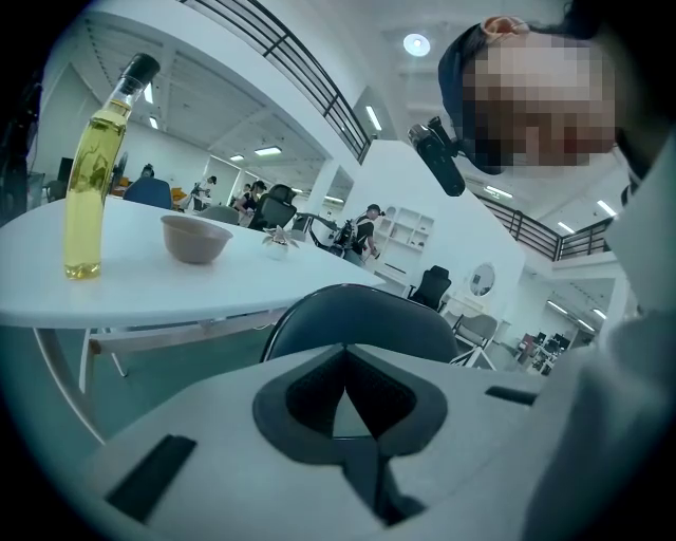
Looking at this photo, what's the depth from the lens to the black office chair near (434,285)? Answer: ~8.0ft
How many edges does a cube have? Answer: A cube has 12 edges.
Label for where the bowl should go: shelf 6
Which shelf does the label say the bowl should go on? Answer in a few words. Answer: Shelf 6
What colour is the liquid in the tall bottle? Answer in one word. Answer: Yellow
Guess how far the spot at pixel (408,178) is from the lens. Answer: ~9.2ft
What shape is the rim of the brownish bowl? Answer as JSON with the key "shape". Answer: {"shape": "round"}
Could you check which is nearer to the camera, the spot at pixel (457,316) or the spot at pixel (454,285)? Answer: the spot at pixel (457,316)
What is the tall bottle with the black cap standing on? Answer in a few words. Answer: On a white table
